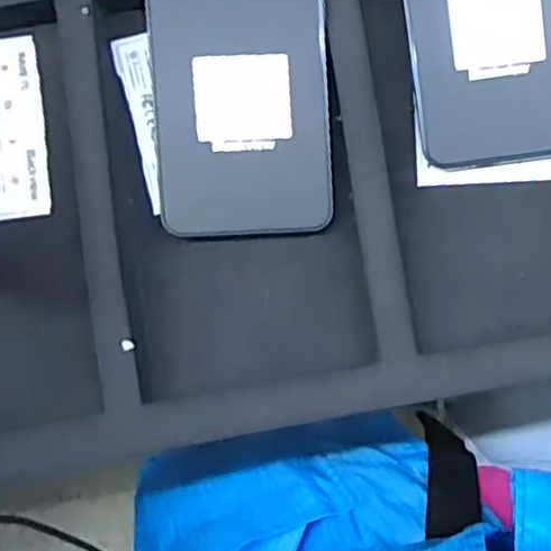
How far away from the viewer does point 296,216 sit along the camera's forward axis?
0.339 m

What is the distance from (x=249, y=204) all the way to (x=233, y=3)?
0.286 ft

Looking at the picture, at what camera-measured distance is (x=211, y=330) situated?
1.107 ft

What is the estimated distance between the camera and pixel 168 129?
34.5cm

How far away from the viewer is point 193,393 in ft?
1.086

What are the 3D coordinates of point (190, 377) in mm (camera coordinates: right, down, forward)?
(-34, 44, 333)

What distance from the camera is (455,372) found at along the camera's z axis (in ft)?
1.025

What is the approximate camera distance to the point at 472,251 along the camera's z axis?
0.336 meters

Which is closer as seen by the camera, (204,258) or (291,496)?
(204,258)

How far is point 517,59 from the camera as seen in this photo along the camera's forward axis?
1.066ft

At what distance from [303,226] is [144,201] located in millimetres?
72

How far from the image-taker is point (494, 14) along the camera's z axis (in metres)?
0.324

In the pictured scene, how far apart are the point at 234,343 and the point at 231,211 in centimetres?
5.8

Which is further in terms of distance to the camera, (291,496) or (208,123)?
(291,496)

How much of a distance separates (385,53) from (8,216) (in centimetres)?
18.7

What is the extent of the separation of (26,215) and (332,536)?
240mm

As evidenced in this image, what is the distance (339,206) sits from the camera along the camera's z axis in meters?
0.336

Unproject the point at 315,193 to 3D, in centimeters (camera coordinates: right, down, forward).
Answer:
(1.9, -3.6, 33.7)

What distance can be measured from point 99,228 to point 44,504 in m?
0.826

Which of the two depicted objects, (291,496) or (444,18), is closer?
(444,18)

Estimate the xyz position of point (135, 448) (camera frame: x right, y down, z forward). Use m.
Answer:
(-0.056, 0.072, 0.330)
